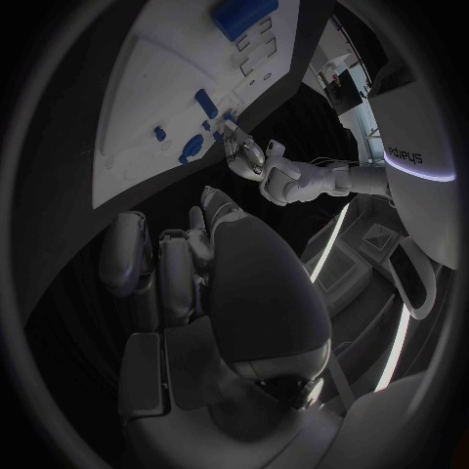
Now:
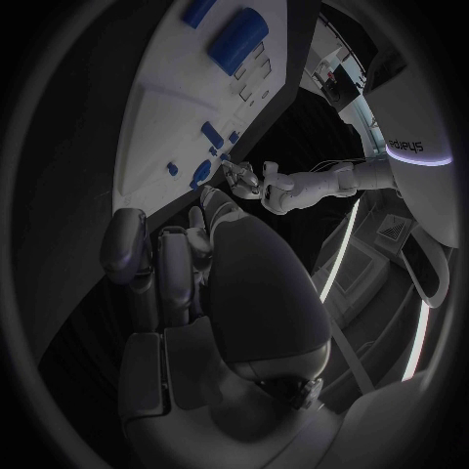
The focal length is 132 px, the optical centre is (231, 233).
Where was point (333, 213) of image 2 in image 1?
[322, 212]
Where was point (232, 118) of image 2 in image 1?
[230, 94]
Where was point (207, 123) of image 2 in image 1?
[203, 91]
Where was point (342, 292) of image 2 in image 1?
[323, 290]
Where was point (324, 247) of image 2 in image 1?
[310, 245]
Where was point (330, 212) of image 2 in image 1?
[320, 211]
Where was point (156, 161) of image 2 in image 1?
[144, 123]
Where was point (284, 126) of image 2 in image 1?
[283, 118]
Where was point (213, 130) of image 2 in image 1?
[209, 100]
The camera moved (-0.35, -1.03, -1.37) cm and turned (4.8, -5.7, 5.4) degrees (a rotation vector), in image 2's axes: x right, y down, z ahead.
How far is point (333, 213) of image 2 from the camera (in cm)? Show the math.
Same point in image 1: (322, 212)
Lens distortion: too large to triangulate
Depth by eye: about 107.8 cm
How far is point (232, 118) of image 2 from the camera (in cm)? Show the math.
Same point in image 1: (230, 94)
Lens distortion: too large to triangulate
Depth by eye: about 24.6 cm
